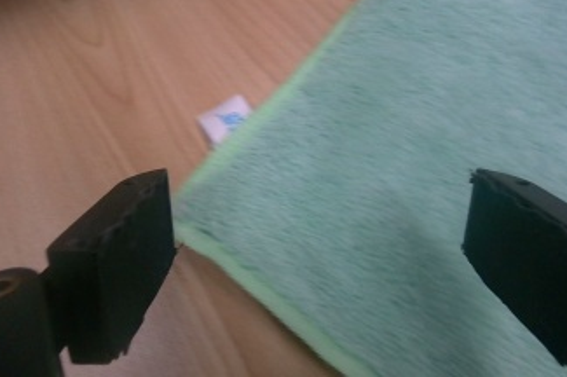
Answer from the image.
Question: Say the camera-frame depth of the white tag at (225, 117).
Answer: 0.153 meters.

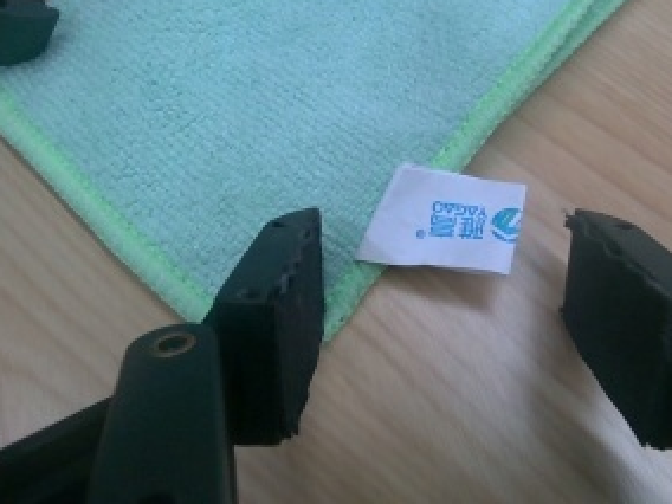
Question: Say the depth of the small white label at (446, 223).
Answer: 0.101 meters.

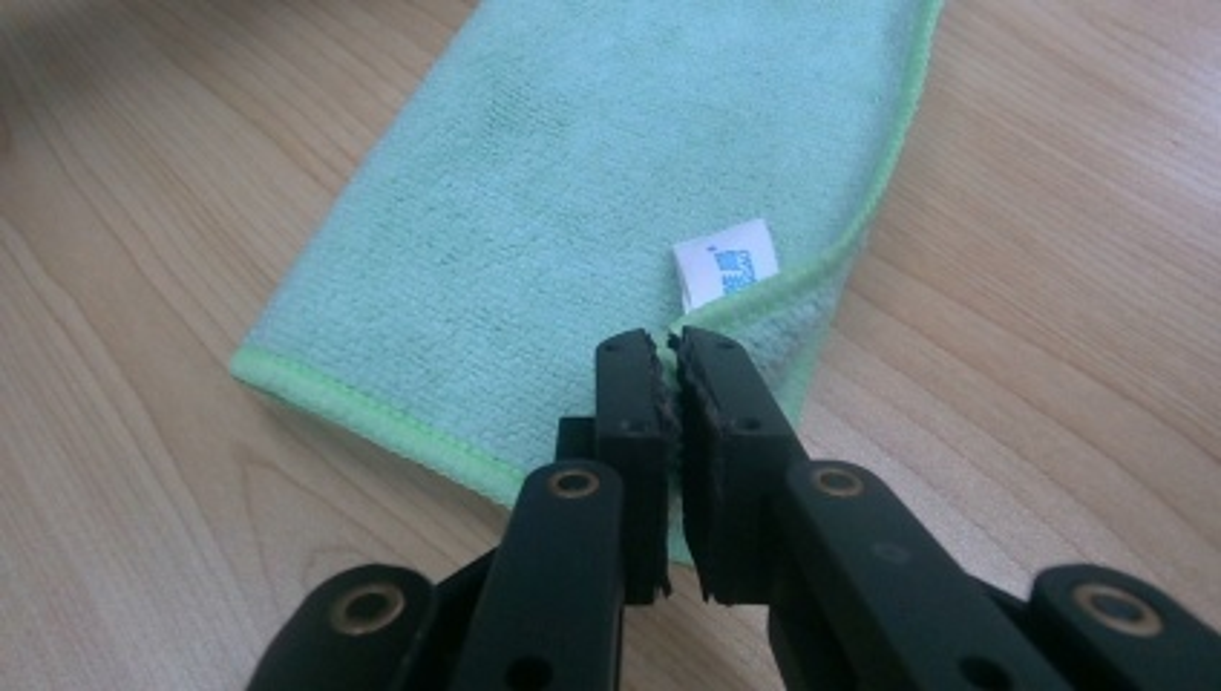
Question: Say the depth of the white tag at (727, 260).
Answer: 0.132 meters.

